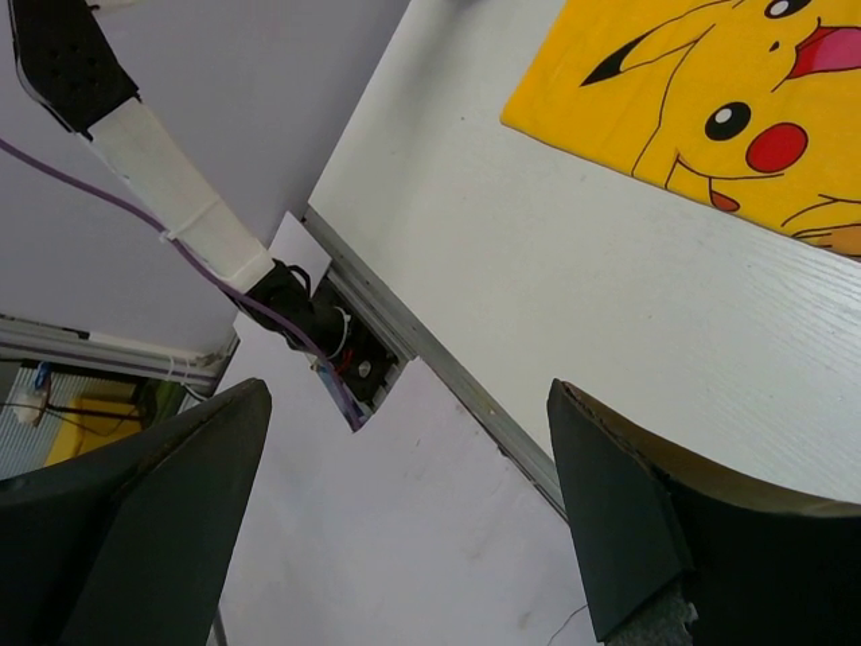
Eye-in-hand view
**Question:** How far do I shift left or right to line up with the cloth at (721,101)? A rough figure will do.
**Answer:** It's 22 cm to the right.

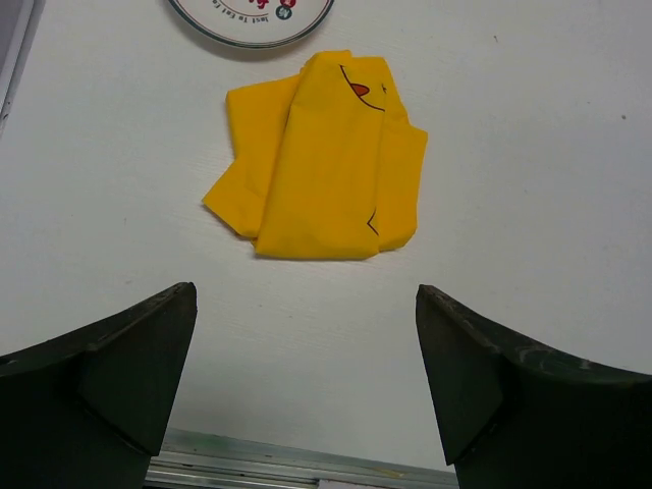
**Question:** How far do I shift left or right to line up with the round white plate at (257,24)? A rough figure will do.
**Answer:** It's 7 cm to the left.

